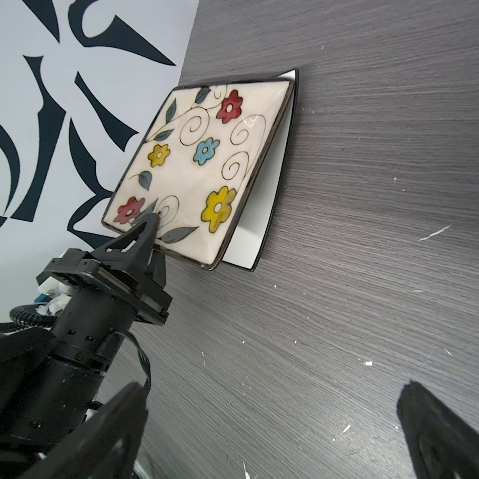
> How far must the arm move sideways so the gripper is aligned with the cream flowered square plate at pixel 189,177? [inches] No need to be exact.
Maybe 4in left.
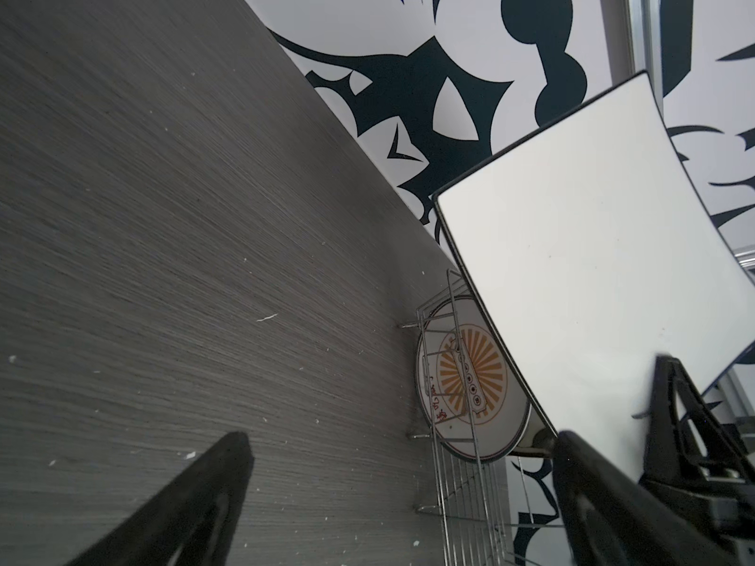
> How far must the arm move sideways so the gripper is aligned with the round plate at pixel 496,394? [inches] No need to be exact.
Maybe 5in right.
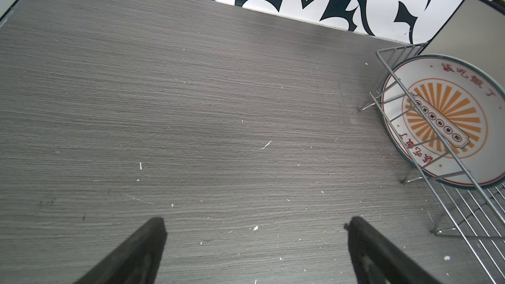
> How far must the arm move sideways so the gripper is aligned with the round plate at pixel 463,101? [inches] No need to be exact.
Maybe 11in right.
